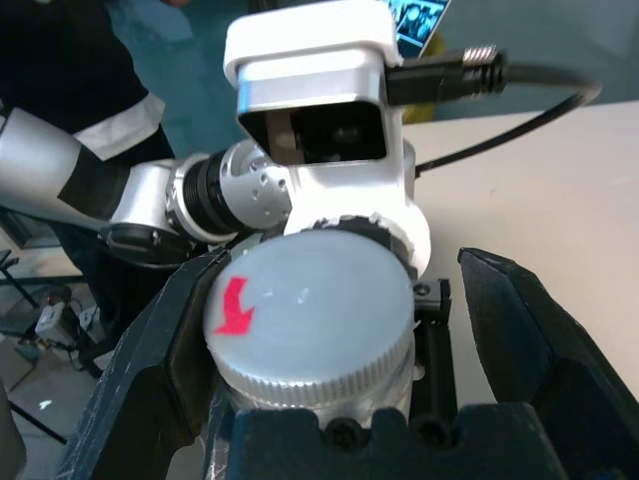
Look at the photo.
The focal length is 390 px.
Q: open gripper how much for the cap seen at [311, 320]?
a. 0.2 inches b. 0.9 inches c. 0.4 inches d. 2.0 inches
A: d
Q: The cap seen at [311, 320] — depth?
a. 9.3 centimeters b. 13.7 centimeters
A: a
